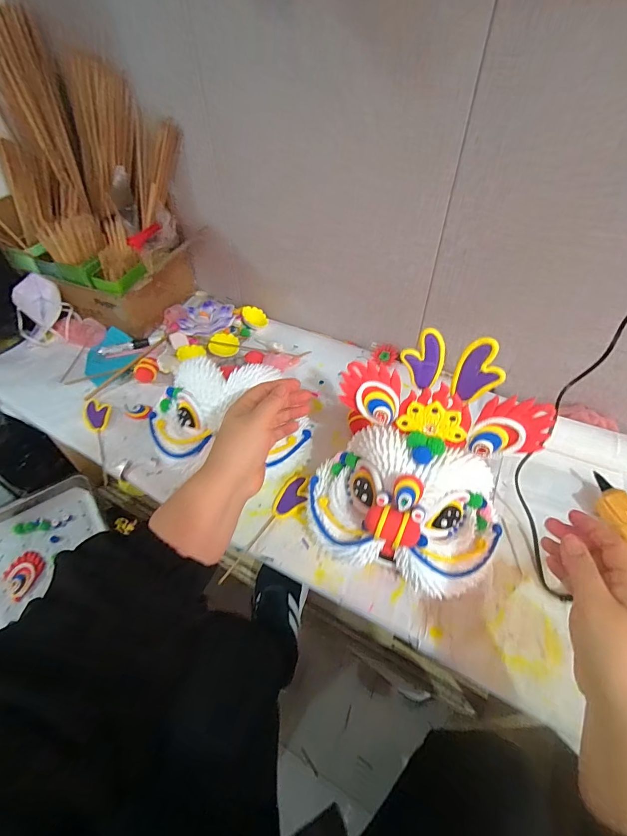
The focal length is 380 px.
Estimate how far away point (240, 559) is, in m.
0.511
